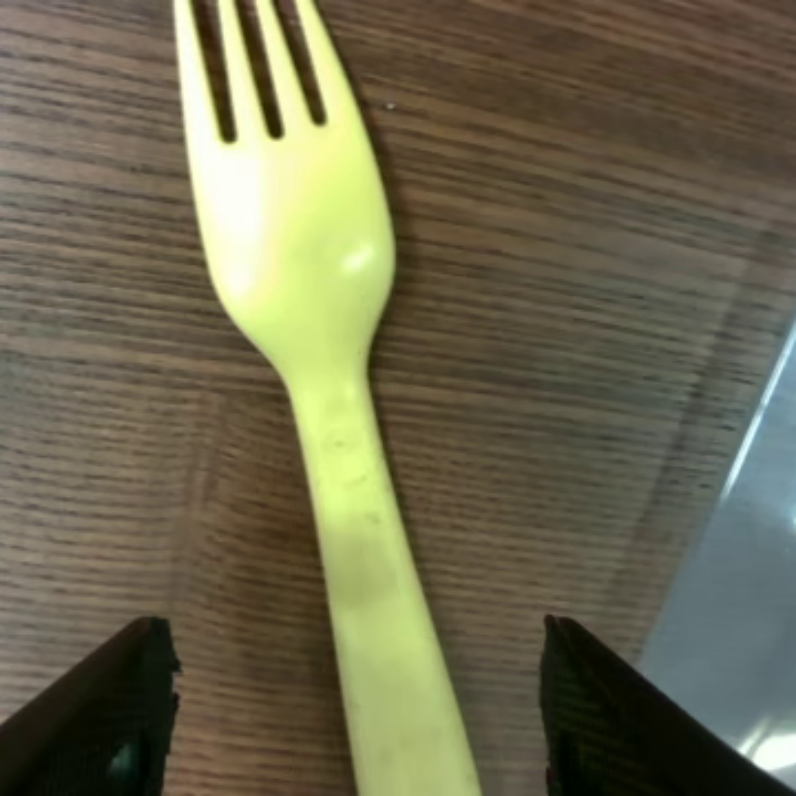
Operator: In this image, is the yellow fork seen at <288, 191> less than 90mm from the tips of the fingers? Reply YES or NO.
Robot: YES
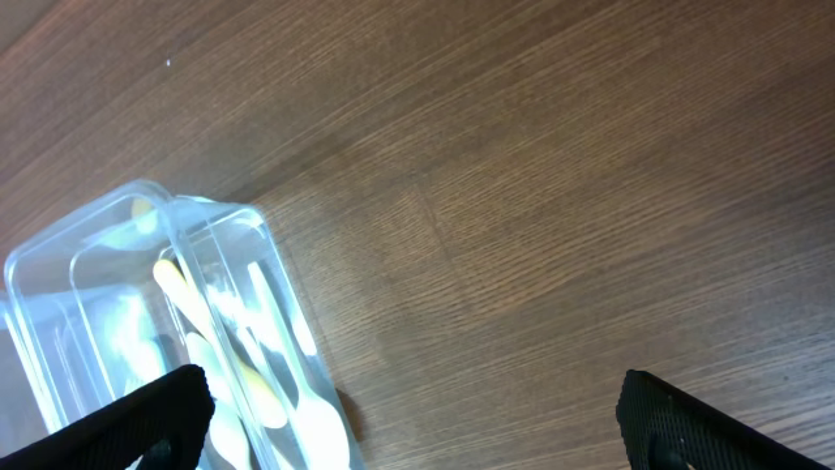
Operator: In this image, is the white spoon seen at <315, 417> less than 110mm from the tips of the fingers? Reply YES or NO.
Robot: NO
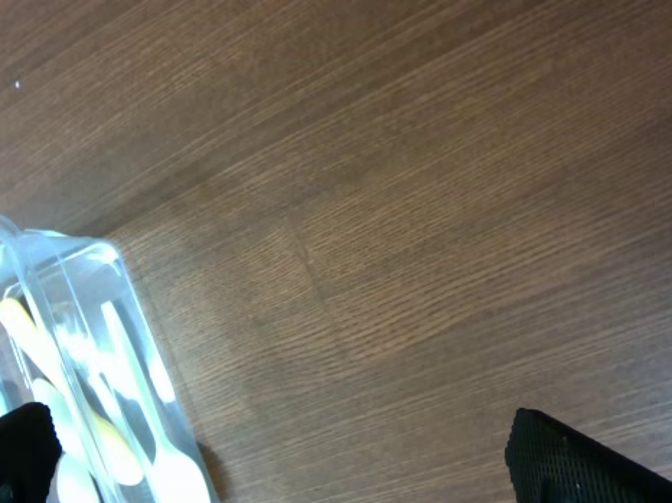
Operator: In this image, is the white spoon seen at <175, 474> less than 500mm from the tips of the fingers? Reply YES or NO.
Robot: YES
